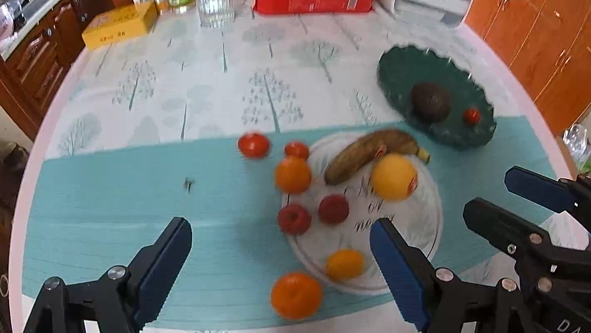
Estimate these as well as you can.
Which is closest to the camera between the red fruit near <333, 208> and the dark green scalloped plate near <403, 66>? The red fruit
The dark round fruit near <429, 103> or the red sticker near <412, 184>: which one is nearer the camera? The red sticker
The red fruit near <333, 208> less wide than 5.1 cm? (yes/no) Yes
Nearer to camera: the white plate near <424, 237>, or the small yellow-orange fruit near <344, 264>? The small yellow-orange fruit
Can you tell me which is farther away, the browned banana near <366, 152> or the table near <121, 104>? The table
